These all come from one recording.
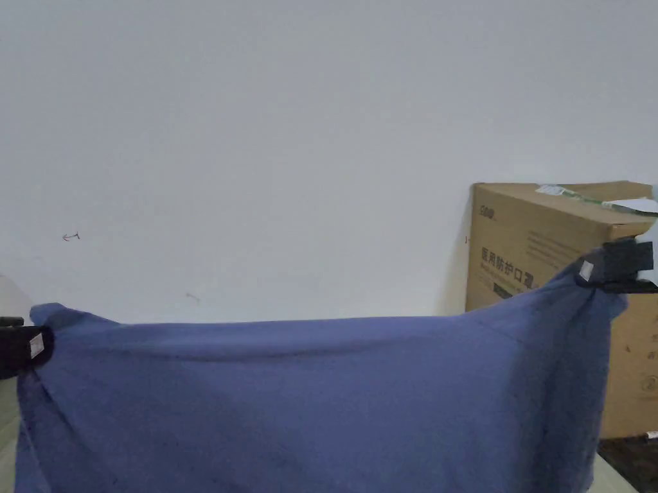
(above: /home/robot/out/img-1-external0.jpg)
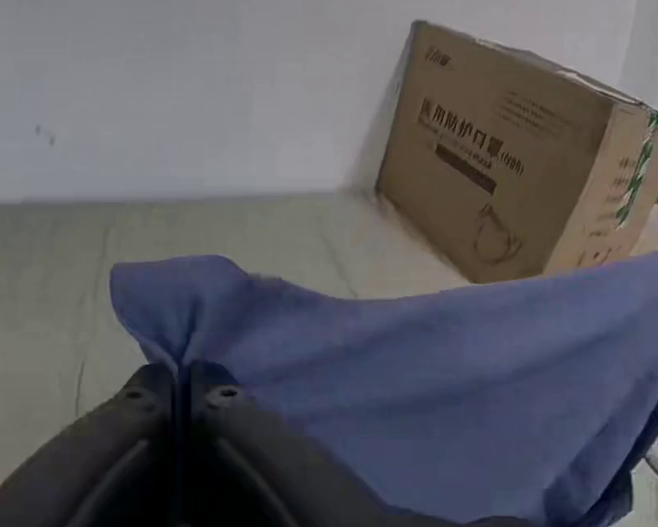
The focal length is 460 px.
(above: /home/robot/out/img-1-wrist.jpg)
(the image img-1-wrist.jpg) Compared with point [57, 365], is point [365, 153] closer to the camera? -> no
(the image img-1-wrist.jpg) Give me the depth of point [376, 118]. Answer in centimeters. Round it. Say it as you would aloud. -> one hundred twenty-six centimetres
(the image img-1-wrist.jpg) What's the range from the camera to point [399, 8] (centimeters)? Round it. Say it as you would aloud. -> one hundred eight centimetres
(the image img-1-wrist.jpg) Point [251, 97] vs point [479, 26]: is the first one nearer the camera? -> yes
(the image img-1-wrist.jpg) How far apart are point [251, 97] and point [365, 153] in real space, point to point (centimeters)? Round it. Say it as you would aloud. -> forty-one centimetres
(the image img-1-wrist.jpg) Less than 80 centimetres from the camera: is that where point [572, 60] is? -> no
